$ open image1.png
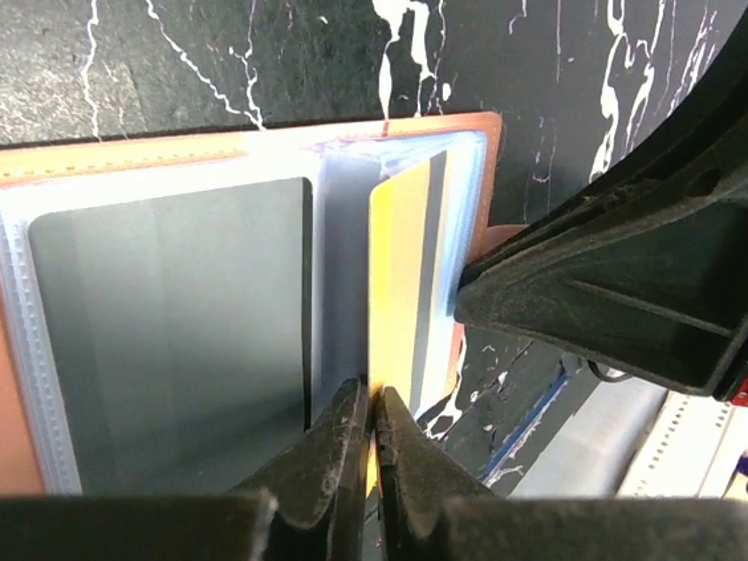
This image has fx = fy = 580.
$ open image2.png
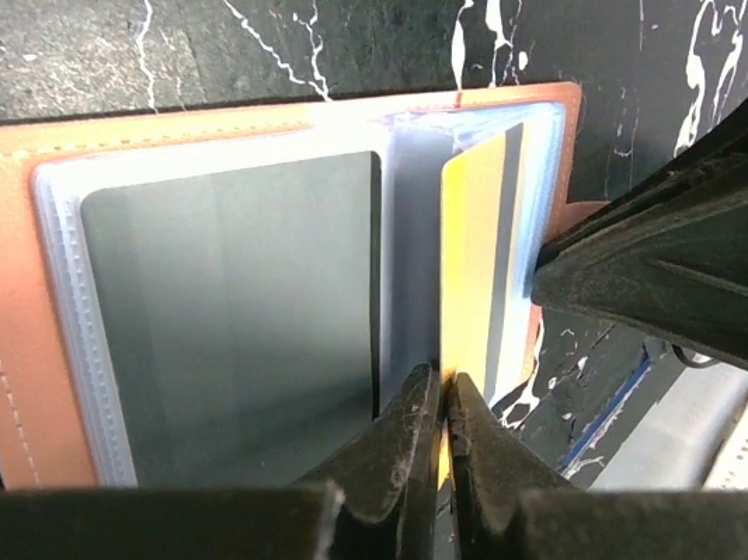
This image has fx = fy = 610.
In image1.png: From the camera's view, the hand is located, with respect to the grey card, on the right.
